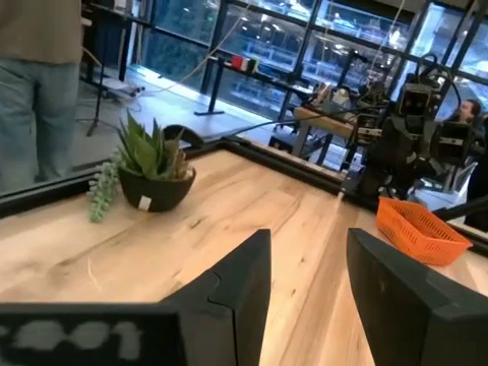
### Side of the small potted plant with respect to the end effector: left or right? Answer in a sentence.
Aligning the TCP with the small potted plant requires a shift to the left.

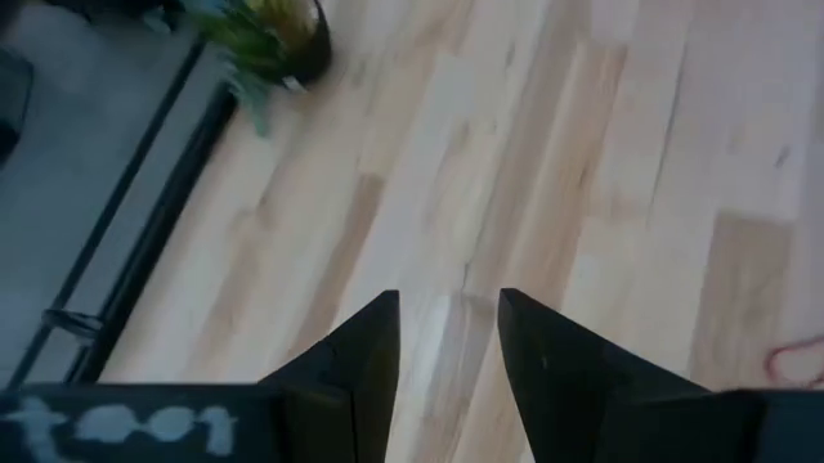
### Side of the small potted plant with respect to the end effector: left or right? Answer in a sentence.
Aligning the TCP with the small potted plant requires a shift to the left.

